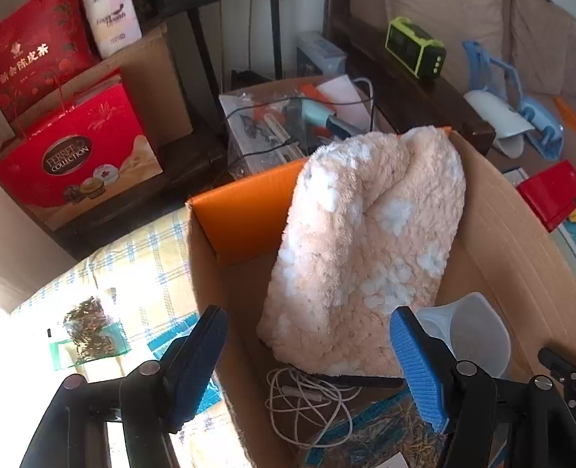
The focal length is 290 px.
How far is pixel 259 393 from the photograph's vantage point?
0.599ft

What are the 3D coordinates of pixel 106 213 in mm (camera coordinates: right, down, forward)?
(-395, -45, 535)

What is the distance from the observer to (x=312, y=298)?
7.06 inches

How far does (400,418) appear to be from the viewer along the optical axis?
6.55 inches

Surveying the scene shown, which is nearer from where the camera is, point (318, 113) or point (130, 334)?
point (130, 334)

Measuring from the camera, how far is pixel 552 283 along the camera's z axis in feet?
0.536

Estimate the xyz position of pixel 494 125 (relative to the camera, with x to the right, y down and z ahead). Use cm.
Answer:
(52.3, -28.3, 56.2)

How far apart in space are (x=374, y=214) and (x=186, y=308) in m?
0.182

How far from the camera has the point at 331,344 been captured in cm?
18.2

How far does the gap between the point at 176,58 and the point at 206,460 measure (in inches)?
35.78

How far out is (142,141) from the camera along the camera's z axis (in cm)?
49.2

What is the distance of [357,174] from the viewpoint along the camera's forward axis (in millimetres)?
164

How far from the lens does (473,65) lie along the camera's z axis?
63.3 centimetres

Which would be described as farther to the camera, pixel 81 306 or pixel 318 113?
pixel 318 113

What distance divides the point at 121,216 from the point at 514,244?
0.659 metres

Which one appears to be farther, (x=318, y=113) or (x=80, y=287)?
(x=318, y=113)

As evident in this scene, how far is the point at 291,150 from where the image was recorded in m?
0.554

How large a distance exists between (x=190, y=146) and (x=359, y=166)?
1.785 feet

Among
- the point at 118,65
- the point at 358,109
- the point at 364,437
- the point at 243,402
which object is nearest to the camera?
the point at 243,402

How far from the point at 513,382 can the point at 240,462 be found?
210 mm

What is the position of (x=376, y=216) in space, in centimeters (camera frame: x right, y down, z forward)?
(6.4, -1.3, 20.3)

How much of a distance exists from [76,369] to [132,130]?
1.378 feet

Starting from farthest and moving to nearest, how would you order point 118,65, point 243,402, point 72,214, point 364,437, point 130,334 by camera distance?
point 72,214 > point 118,65 > point 130,334 > point 364,437 > point 243,402
